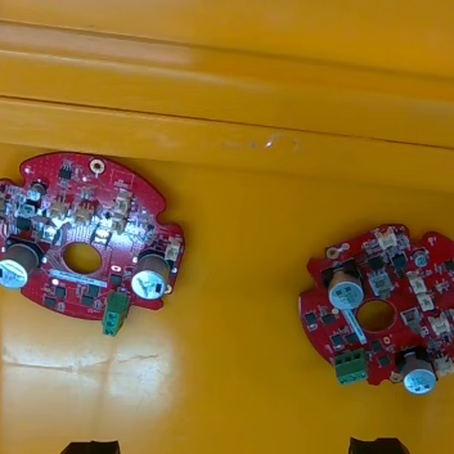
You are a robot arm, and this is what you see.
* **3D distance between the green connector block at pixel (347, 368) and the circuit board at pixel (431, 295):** 5.7 cm.
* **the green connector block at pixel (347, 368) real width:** 1.5 cm.
